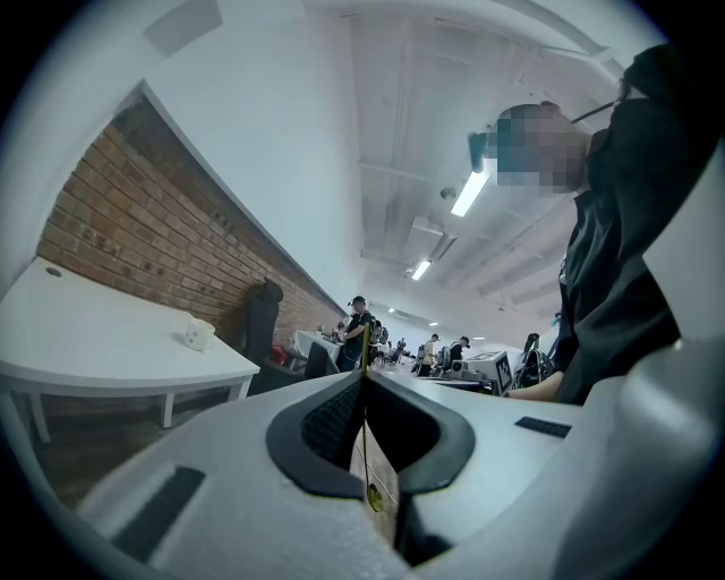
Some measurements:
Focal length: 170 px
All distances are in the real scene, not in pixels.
Could you work out the distance between the spot at pixel <404, 295> and the spot at pixel <466, 153>?
Answer:
12.1ft
How much distance lies between the spot at pixel <375, 182> and the spot at pixel <463, 142>, point to point?
Answer:
4.4ft
Report the depth value at the spot at pixel <404, 295>.
Answer:
15.5ft
